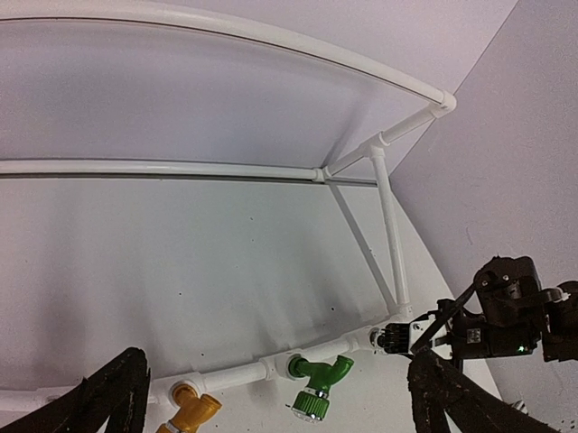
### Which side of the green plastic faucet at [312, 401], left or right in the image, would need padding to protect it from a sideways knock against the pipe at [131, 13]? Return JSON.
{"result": "left"}

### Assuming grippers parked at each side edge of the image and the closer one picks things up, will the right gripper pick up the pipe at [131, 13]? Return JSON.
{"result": "no"}

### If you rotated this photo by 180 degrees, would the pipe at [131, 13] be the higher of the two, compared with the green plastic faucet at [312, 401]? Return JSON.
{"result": "no"}

